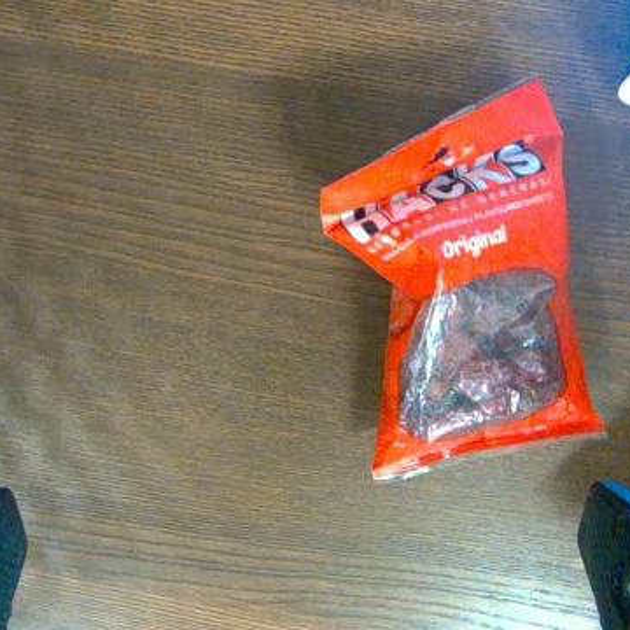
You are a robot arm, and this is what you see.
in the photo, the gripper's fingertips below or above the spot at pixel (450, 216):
below
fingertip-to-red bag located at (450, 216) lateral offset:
right 6 cm
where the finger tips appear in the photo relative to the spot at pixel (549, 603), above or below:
above
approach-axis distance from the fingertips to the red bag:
15 cm
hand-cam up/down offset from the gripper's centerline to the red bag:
up 1 cm
